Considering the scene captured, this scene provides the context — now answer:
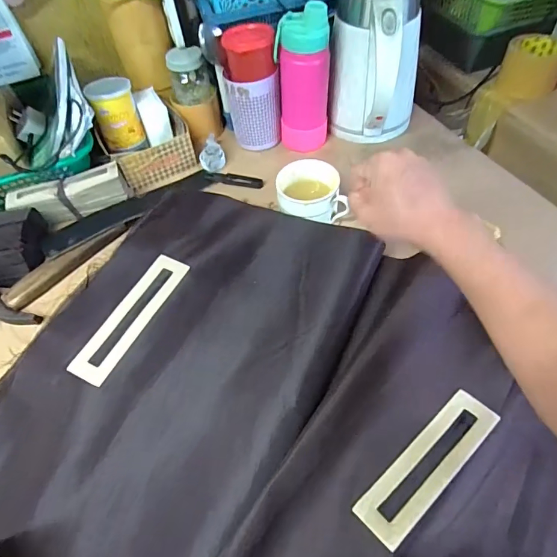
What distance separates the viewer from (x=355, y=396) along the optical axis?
374 millimetres

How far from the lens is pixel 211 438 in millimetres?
371

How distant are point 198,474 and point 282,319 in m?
0.172

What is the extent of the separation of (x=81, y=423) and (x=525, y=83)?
0.911 meters

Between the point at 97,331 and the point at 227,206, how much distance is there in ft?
0.810

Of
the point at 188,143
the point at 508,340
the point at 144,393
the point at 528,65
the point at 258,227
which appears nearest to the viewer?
the point at 508,340

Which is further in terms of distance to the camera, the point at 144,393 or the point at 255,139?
the point at 255,139

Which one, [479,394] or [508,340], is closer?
[508,340]

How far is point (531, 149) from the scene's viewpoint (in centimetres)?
74.4

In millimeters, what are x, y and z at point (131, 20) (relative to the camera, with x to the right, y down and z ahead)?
(-228, -401, 615)

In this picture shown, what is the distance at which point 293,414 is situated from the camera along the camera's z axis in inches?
14.75

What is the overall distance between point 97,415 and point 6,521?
10.8 cm

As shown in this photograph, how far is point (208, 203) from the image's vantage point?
1.874ft

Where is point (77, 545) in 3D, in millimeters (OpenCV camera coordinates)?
(-167, 222, 329)

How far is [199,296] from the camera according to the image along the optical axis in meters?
0.450

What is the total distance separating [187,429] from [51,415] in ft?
0.453

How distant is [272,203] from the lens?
0.583 meters

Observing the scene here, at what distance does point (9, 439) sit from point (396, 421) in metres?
0.372

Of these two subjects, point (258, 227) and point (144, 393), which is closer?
point (144, 393)

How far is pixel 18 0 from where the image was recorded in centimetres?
61.9

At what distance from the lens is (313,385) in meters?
0.396

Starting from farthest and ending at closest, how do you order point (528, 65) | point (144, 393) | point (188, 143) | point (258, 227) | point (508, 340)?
1. point (528, 65)
2. point (188, 143)
3. point (258, 227)
4. point (144, 393)
5. point (508, 340)

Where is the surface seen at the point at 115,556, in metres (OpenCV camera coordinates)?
(-0.133, 0.228, 0.324)
